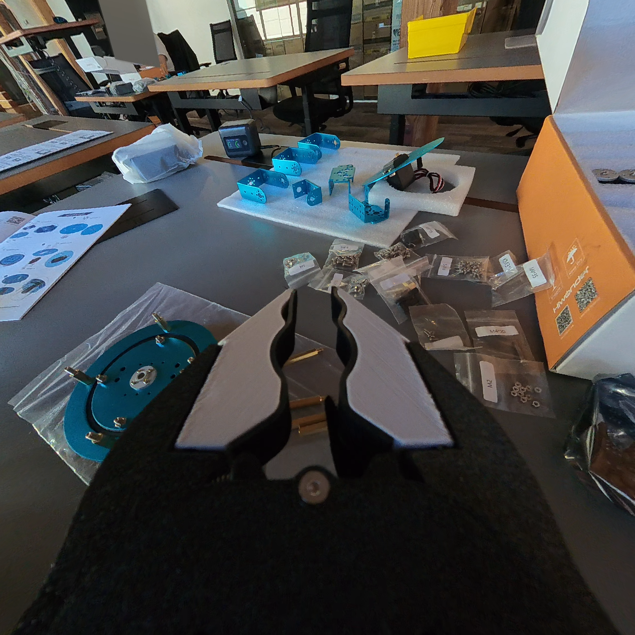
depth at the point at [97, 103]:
2.562 m.
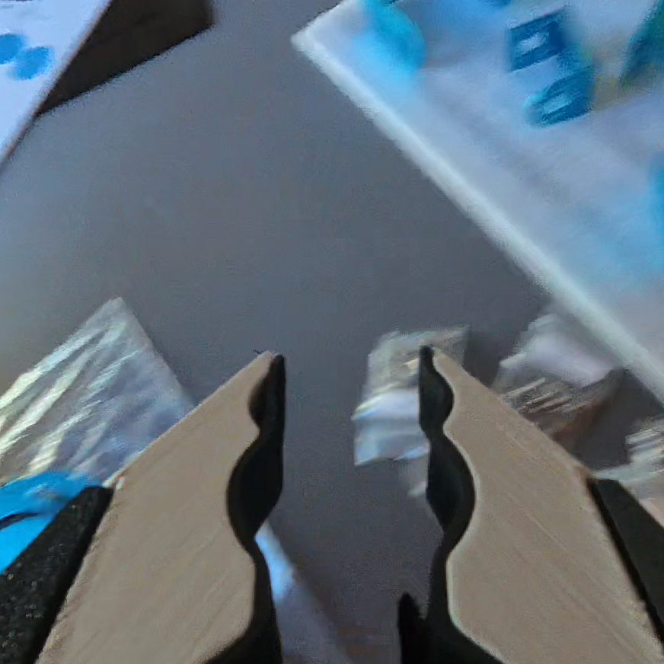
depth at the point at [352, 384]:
0.272 m.
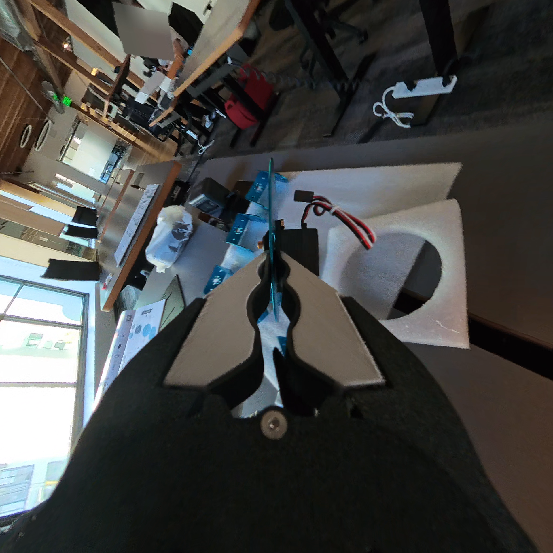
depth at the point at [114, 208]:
2.024 m.
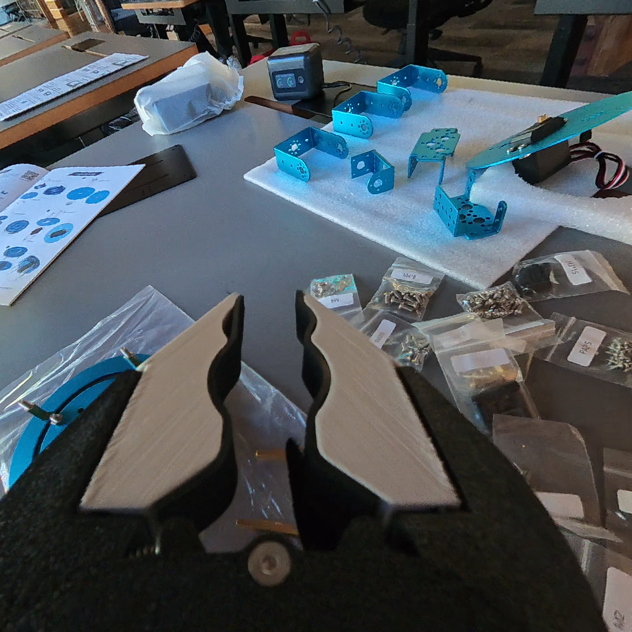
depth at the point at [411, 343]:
0.252 m.
